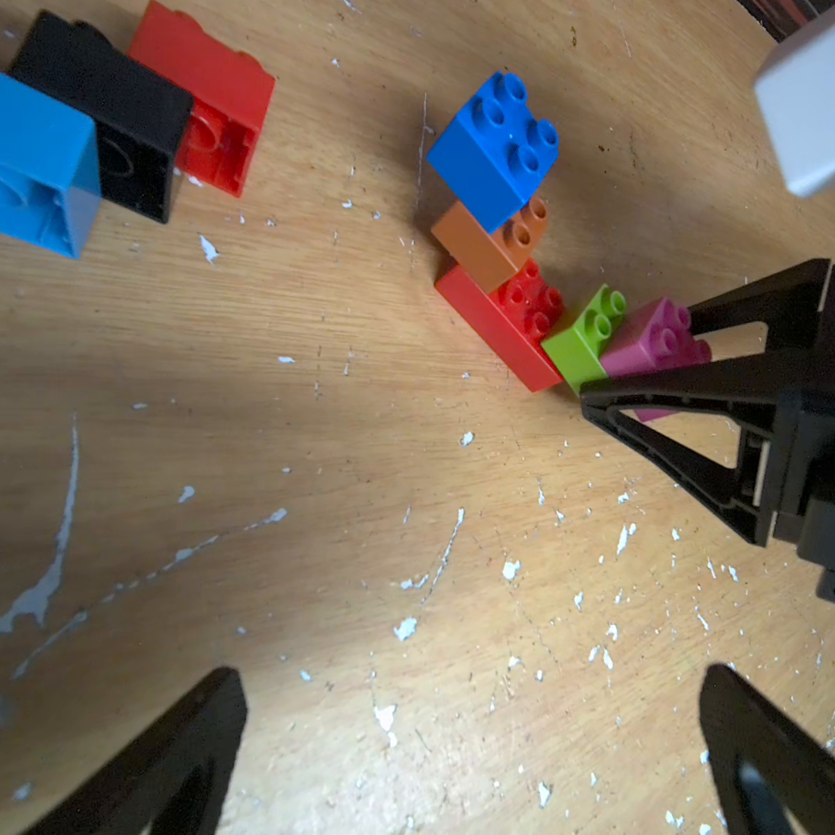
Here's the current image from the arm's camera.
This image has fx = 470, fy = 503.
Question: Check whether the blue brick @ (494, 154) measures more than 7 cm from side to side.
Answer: no

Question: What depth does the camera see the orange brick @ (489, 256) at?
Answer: 17 cm

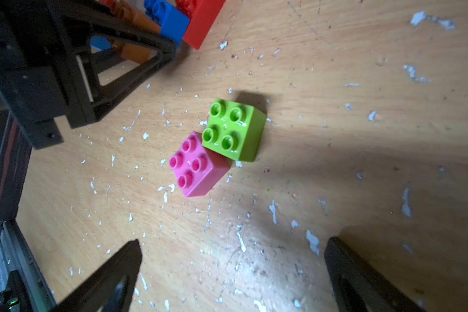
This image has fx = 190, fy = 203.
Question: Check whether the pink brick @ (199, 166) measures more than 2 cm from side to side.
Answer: yes

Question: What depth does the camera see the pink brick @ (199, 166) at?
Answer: 13 cm

